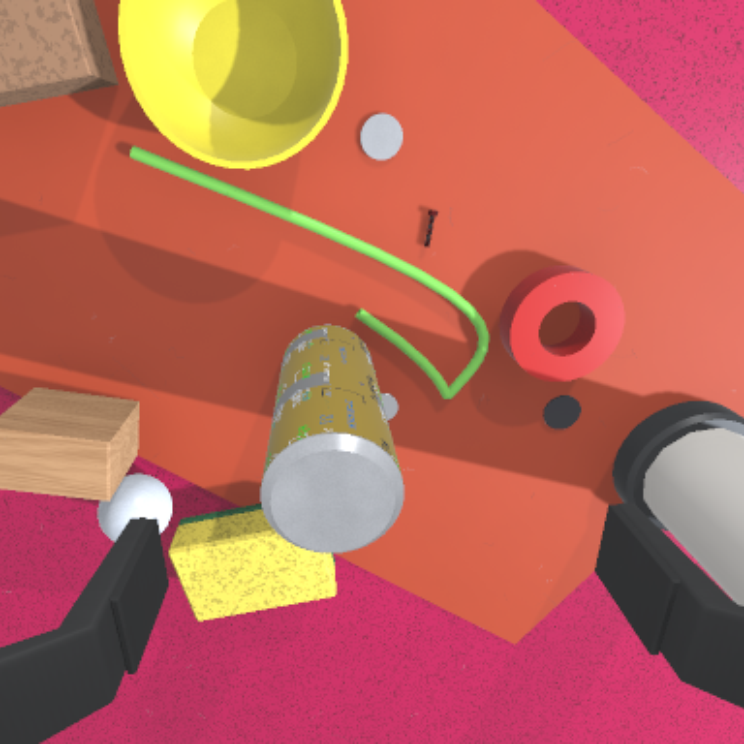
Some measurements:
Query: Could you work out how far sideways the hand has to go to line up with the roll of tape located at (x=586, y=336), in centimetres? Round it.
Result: 14 cm right.
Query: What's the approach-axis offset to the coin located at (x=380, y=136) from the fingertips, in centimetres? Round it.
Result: Around 20 cm.
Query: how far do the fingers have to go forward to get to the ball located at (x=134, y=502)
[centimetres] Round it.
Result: Around 17 cm.
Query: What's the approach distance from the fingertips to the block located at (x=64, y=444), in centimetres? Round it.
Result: Around 15 cm.
